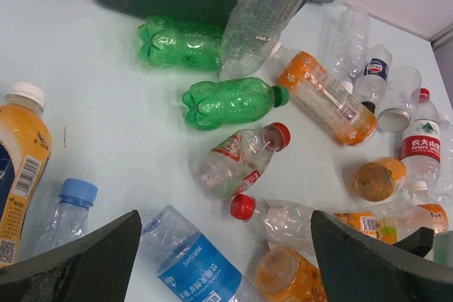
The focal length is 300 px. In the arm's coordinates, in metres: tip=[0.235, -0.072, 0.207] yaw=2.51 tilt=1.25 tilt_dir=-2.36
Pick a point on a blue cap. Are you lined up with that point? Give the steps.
Blue cap: pixel (77, 188)
Where the gripper would land, going straight down: (159, 249)
Error right in the image ≈ -0.079 m
Error up in the image ≈ 0.055 m
Image right, in the arm's axes = (cos(yaw), sin(yaw)) = (cos(2.51), sin(2.51)) = (-0.807, 0.590)
Image up, in the arm's axes = (-sin(yaw), cos(yaw)) = (-0.590, -0.807)
Move = error right × image right + error up × image up = -0.079 × (-0.807, 0.590) + 0.055 × (-0.590, -0.807) = (0.031, -0.091) m
Goal = tip + move = (0.235, -0.072) + (0.031, -0.091) = (0.266, -0.163) m
Distance to move = √(0.031² + (-0.091)²) = 0.096 m
Lined up (within 0.02 m)? 0.096 ≥ 0.02, so no
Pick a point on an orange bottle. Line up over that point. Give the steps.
Orange bottle: pixel (288, 280)
Where the gripper would land, going straight down: (159, 249)
Error right in the image ≈ 0.138 m
Error up in the image ≈ -0.029 m
Image right, in the arm's axes = (cos(yaw), sin(yaw)) = (cos(2.51), sin(2.51)) = (-0.807, 0.590)
Image up, in the arm's axes = (-sin(yaw), cos(yaw)) = (-0.590, -0.807)
Move = error right × image right + error up × image up = 0.138 × (-0.807, 0.590) + (-0.029) × (-0.590, -0.807) = (-0.094, 0.105) m
Goal = tip + move = (0.235, -0.072) + (-0.094, 0.105) = (0.141, 0.033) m
Distance to move = √((-0.094)² + 0.105²) = 0.141 m
Lined up already (within 0.02 m)? 0.141 ≥ 0.02, so no
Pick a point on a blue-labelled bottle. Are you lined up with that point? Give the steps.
Blue-labelled bottle: pixel (188, 263)
Where the gripper would land, going straight down: (159, 249)
Error right in the image ≈ 0.026 m
Error up in the image ≈ -0.013 m
Image right, in the arm's axes = (cos(yaw), sin(yaw)) = (cos(2.51), sin(2.51)) = (-0.807, 0.590)
Image up, in the arm's axes = (-sin(yaw), cos(yaw)) = (-0.590, -0.807)
Move = error right × image right + error up × image up = 0.026 × (-0.807, 0.590) + (-0.013) × (-0.590, -0.807) = (-0.013, 0.026) m
Goal = tip + move = (0.235, -0.072) + (-0.013, 0.026) = (0.222, -0.046) m
Distance to move = √((-0.013)² + 0.026²) = 0.029 m
Lined up (within 0.02 m)? 0.029 ≥ 0.02, so no
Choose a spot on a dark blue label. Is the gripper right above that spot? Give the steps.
Dark blue label: pixel (203, 278)
Where the gripper would land, going straight down: (159, 249)
Error right in the image ≈ 0.041 m
Error up in the image ≈ -0.027 m
Image right, in the arm's axes = (cos(yaw), sin(yaw)) = (cos(2.51), sin(2.51)) = (-0.807, 0.590)
Image up, in the arm's axes = (-sin(yaw), cos(yaw)) = (-0.590, -0.807)
Move = error right × image right + error up × image up = 0.041 × (-0.807, 0.590) + (-0.027) × (-0.590, -0.807) = (-0.017, 0.046) m
Goal = tip + move = (0.235, -0.072) + (-0.017, 0.046) = (0.218, -0.026) m
Distance to move = √((-0.017)² + 0.046²) = 0.049 m
Lined up (within 0.02 m)? 0.049 ≥ 0.02, so no
